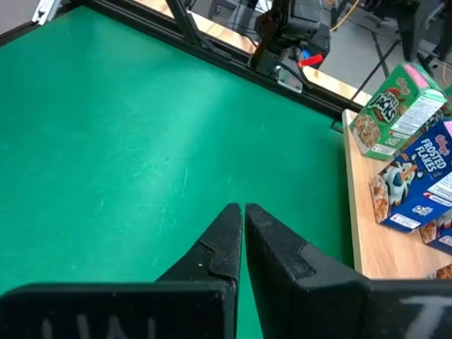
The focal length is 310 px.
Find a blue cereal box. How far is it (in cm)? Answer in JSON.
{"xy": [440, 170], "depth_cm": 30.7}
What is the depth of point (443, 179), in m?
0.302
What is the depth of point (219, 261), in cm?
6.6
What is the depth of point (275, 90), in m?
0.583
